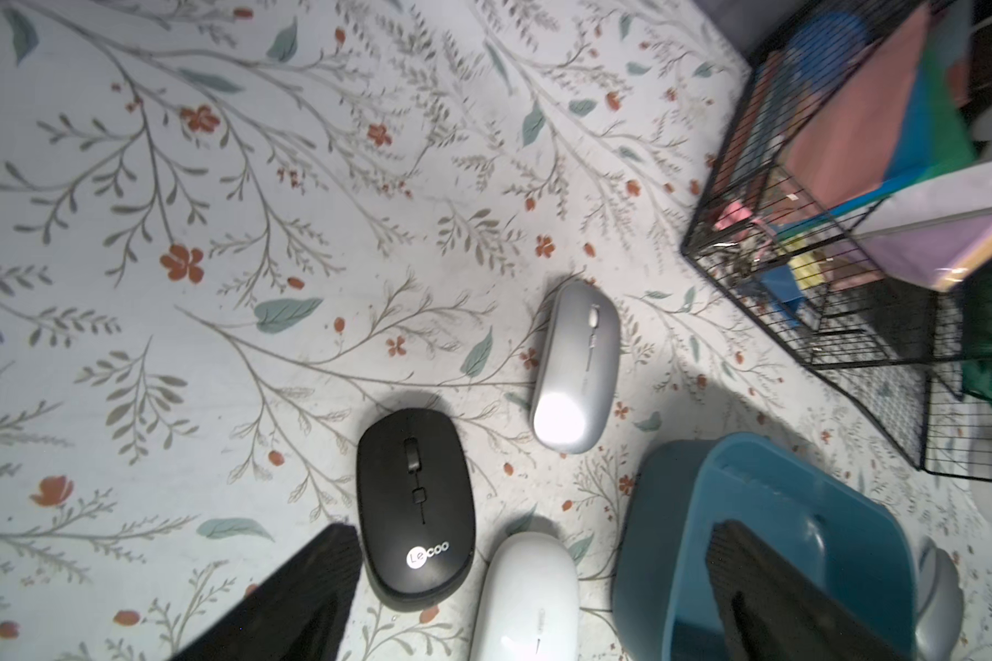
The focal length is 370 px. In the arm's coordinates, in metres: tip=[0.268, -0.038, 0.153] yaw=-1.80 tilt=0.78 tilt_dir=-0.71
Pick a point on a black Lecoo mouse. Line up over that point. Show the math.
Black Lecoo mouse: at (417, 502)
Spot straight below the gripper: (439, 472)
Error right in the image ≈ -0.012 m
Error up in the image ≈ -0.012 m
Image right, in the arm's axes = (cos(yaw), sin(yaw)) = (cos(-1.80), sin(-1.80)) = (-0.227, -0.974)
Image up, in the arm's axes = (-sin(yaw), cos(yaw)) = (0.974, -0.227)
Move = error right × image right + error up × image up = -0.012 × (-0.227, -0.974) + (-0.012) × (0.974, -0.227) = (-0.009, 0.014) m
New position = tip + move = (0.268, -0.038) + (-0.009, 0.014) = (0.259, -0.024) m
Length of the move = √((-0.009)² + 0.014²) = 0.017 m
Lined up to begin with (within 0.02 m)? 0.017 < 0.02, so yes
